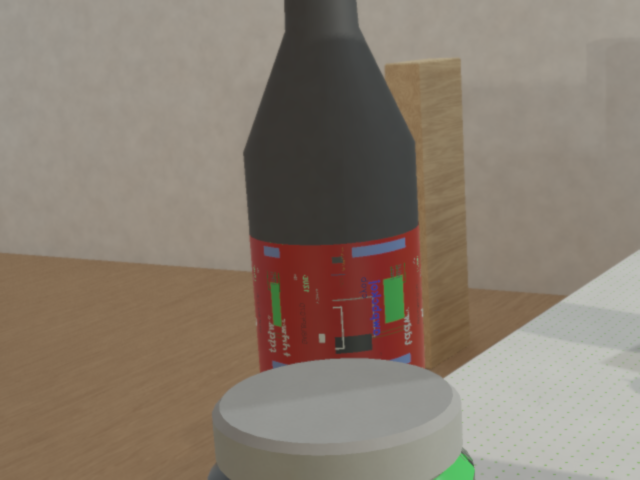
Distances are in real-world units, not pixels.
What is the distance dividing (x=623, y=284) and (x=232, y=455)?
28.03 inches

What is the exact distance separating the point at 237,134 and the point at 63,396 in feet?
5.200

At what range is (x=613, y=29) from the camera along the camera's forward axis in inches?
130.20

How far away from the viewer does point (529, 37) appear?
11.318 ft

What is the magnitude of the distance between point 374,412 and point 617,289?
67.7 centimetres

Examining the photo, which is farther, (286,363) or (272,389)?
(286,363)

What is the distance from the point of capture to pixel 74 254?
15.500ft

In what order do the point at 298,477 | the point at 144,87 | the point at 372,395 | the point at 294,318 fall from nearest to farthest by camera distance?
the point at 298,477, the point at 372,395, the point at 294,318, the point at 144,87

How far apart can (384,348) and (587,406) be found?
9.55 inches

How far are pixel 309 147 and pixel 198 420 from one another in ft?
7.534

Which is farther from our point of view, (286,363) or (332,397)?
(286,363)

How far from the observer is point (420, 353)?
447mm

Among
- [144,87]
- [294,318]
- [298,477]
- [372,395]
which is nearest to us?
[298,477]

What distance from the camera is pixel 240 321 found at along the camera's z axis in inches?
138.15

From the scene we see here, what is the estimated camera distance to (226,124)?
4.145 metres

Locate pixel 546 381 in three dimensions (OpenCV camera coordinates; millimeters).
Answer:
(150, 94, 666)

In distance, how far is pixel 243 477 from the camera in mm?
238

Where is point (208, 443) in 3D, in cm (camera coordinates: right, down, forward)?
(-27.4, 50.0, 247.2)

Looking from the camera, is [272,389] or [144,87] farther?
[144,87]

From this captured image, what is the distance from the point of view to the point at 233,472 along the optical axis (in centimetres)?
24.1

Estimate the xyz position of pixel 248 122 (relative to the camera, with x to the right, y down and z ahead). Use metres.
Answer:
(-0.291, -0.478, 4.089)

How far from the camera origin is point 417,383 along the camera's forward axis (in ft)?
0.860

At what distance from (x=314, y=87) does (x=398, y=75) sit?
2391mm
